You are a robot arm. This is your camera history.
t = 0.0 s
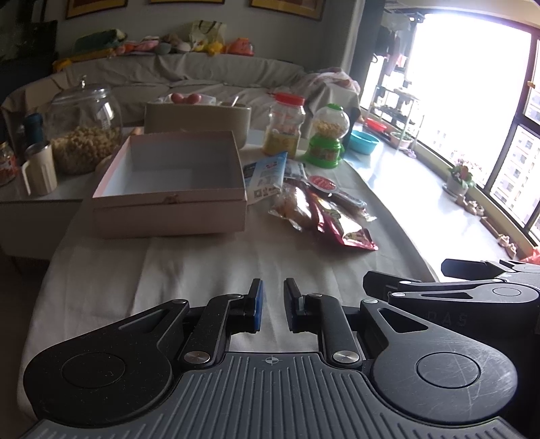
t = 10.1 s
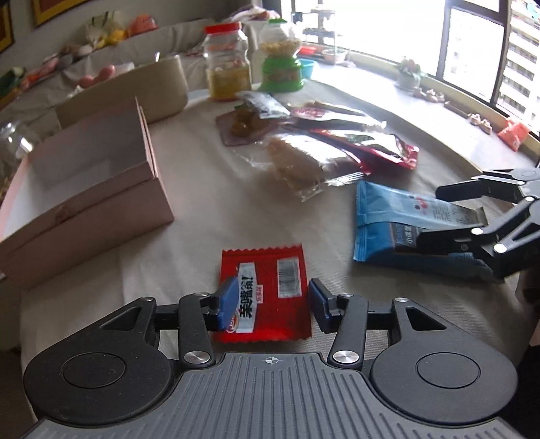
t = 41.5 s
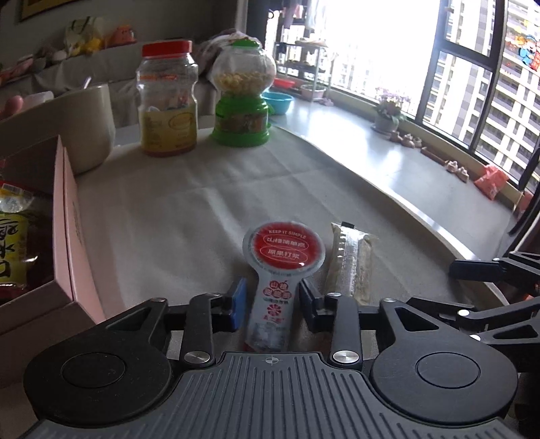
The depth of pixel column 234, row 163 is 0.30 metres.
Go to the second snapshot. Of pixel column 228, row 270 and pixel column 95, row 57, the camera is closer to pixel column 228, row 270.
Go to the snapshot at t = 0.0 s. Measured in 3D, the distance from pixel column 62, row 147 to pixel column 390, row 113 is 3.77 metres.
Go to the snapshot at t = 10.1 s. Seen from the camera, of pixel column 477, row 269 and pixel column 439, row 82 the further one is pixel column 439, row 82.
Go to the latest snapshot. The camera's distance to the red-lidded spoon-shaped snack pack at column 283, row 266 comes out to 0.16 metres.
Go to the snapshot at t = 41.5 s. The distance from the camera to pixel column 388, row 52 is 2.08 metres.
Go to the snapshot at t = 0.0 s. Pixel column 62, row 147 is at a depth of 0.52 metres.
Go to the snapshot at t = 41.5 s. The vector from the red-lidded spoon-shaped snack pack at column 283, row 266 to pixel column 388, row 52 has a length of 3.00 metres.
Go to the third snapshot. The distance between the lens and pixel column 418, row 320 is 0.08 metres.
